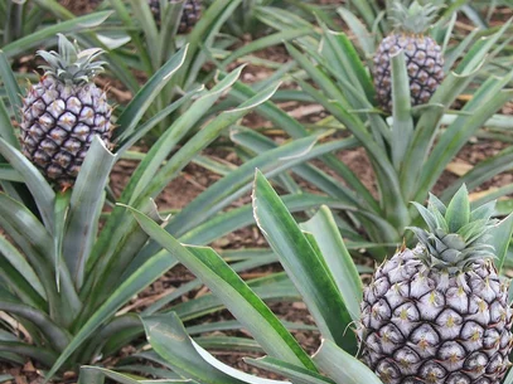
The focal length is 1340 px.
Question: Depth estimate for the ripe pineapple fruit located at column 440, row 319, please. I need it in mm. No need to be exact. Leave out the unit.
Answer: 1130

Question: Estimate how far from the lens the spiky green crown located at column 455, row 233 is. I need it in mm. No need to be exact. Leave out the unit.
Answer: 1116

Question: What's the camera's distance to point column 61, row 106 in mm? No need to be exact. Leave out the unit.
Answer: 1481

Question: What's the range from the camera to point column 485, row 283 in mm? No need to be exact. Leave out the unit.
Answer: 1145

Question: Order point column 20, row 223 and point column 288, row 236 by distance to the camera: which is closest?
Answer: point column 288, row 236

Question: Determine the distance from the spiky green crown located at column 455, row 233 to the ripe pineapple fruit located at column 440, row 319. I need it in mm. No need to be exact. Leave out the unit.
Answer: 74

